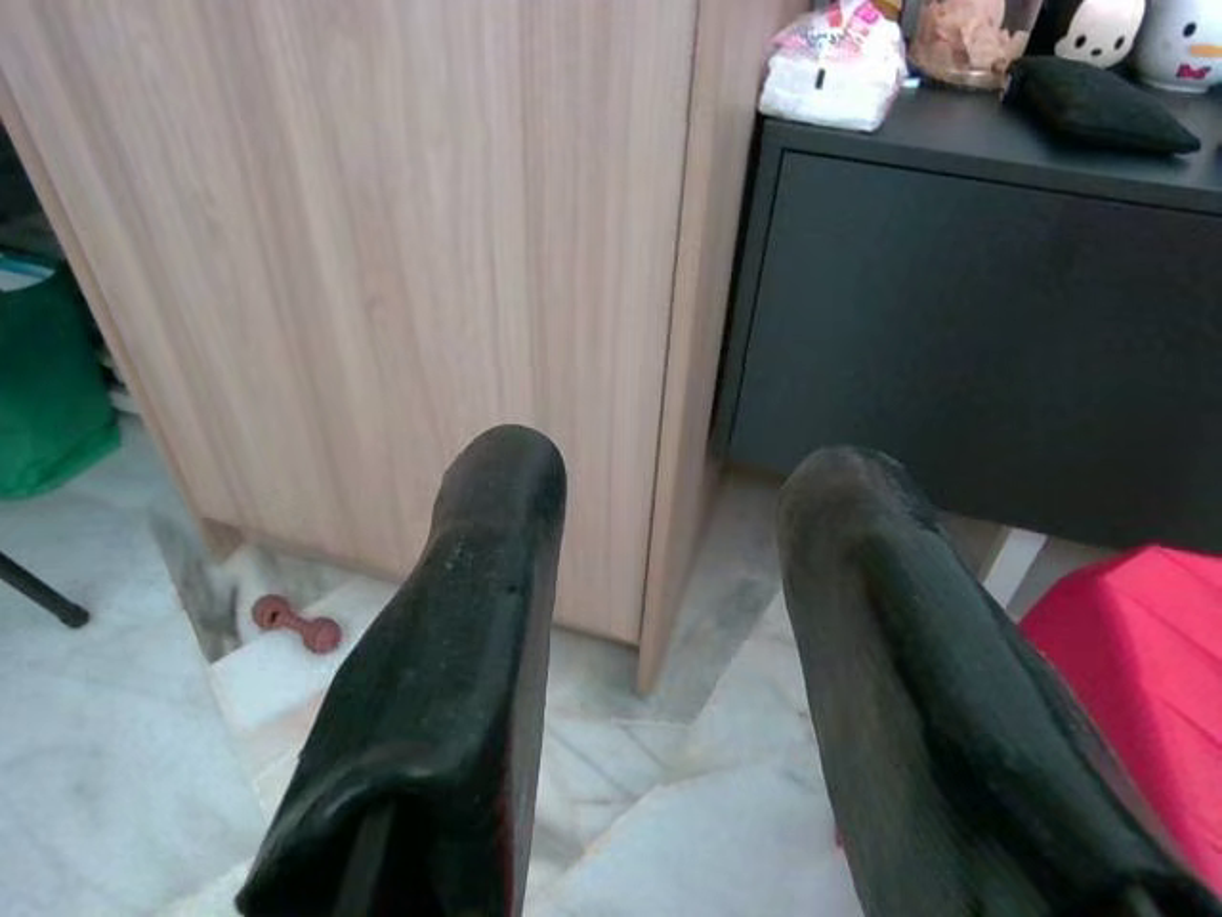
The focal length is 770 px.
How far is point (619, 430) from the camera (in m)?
0.605
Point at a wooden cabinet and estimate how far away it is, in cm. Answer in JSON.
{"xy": [384, 247], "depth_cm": 56.7}
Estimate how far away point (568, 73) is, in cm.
44.8
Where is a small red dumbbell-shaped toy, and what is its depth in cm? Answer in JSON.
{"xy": [298, 618], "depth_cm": 84.6}
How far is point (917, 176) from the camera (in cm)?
57.4
